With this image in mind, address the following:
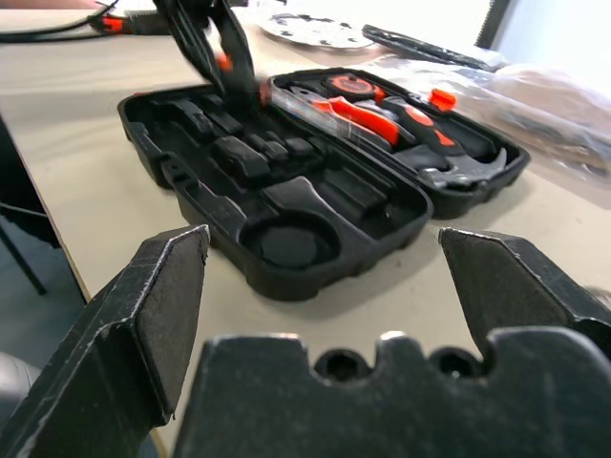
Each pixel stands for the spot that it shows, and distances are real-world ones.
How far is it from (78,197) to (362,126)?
0.222 m

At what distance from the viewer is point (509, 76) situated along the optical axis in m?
0.480

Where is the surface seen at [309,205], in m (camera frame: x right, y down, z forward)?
(0.006, -0.014, 0.240)

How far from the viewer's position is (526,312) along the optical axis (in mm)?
68

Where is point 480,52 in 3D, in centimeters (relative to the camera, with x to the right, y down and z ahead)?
(30.4, -29.5, 62.8)

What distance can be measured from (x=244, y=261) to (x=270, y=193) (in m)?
0.062

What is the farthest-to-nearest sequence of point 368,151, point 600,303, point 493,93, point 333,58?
point 333,58, point 493,93, point 368,151, point 600,303

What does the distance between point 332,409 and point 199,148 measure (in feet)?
0.920

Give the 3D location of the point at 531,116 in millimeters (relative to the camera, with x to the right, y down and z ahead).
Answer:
(253, -121, 408)

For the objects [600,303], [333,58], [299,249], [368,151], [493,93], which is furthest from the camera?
[333,58]

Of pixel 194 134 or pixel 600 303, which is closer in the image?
pixel 600 303

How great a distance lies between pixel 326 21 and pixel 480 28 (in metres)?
0.296

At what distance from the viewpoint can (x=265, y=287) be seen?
20.5 cm

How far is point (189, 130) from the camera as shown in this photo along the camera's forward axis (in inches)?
12.12

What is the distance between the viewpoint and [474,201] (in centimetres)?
27.8

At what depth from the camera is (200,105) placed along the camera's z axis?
0.331m

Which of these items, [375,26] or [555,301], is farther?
[375,26]

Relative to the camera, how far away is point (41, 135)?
312 millimetres

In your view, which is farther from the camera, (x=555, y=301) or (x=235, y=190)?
(x=235, y=190)

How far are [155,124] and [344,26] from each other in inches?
21.63

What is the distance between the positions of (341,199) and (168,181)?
0.387 feet

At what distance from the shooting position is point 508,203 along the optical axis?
324mm

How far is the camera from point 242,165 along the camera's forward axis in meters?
0.269
